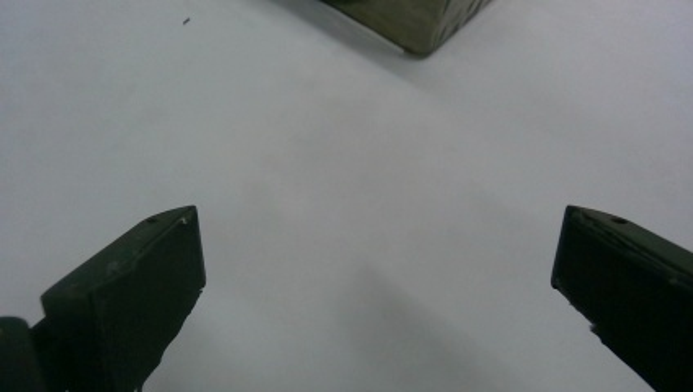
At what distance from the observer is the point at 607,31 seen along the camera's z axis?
23.9cm

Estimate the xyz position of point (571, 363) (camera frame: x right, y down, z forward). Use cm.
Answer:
(8.9, 6.6, 13.9)

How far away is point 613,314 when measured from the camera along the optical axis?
72mm

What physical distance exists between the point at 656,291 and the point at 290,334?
114 millimetres

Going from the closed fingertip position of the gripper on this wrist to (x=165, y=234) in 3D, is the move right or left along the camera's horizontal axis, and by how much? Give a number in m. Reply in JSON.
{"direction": "left", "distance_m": 0.046}

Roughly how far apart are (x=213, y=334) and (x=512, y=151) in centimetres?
16.6

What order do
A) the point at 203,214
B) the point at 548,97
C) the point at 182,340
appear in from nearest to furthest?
the point at 182,340
the point at 203,214
the point at 548,97

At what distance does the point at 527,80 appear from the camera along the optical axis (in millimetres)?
212

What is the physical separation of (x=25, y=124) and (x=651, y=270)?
249 millimetres

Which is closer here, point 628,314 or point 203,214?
point 628,314

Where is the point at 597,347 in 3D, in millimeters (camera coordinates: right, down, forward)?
(102, 61, 143)

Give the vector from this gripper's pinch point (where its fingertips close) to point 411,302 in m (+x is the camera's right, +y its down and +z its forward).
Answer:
(0.018, 0.038, 0.035)

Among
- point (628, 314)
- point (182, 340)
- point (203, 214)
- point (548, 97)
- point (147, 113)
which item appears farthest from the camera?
point (548, 97)

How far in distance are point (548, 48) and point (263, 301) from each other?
0.754 ft

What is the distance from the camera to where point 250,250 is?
153 millimetres

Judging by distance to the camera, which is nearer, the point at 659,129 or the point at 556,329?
the point at 556,329

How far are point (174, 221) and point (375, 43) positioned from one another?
0.182 m

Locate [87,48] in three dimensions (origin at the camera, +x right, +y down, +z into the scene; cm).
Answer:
(-15.0, -8.6, 20.4)

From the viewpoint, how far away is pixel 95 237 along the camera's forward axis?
0.498 feet

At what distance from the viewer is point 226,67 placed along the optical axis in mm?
203

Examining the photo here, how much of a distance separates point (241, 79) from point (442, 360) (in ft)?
0.567

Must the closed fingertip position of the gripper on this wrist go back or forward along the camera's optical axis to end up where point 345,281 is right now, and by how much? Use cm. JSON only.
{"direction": "forward", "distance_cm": 3.7}

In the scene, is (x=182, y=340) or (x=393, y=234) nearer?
(x=182, y=340)

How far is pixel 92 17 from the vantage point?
0.712 feet

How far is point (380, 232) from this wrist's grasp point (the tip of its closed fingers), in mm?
50

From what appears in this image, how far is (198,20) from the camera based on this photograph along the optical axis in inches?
8.68

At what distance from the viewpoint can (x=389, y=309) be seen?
14.5 cm
